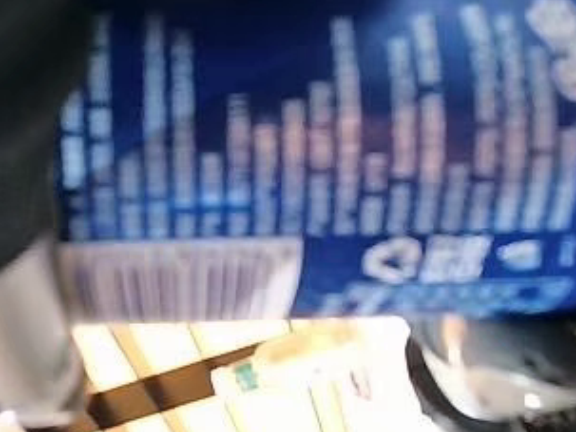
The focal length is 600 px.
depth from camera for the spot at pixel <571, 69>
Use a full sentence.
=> The spot at pixel <571, 69> lies at roughly 3.9 inches from the camera.
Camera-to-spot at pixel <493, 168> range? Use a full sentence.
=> From the viewpoint of this photo, the spot at pixel <493, 168> is 3.8 inches away.
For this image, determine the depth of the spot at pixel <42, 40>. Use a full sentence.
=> The image puts the spot at pixel <42, 40> at a depth of 2.2 inches.
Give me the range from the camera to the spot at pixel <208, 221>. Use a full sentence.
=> Measured from the camera, the spot at pixel <208, 221> is 3.4 inches away.
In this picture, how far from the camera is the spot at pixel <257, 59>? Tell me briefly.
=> The depth of the spot at pixel <257, 59> is 3.3 inches.
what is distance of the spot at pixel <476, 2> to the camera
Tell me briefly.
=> The depth of the spot at pixel <476, 2> is 3.8 inches.
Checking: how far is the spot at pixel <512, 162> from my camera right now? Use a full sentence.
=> The estimated depth of the spot at pixel <512, 162> from the camera is 3.8 inches.
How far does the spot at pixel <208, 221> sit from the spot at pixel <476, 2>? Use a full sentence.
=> The distance separating the spot at pixel <476, 2> and the spot at pixel <208, 221> is roughly 2.0 inches.
